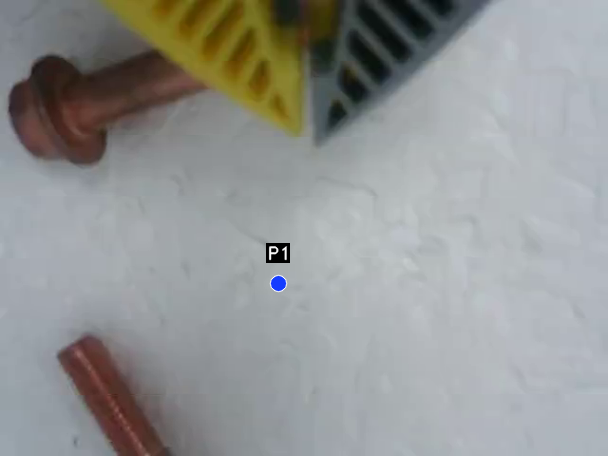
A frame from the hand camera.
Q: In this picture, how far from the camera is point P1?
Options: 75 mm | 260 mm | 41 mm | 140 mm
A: 140 mm
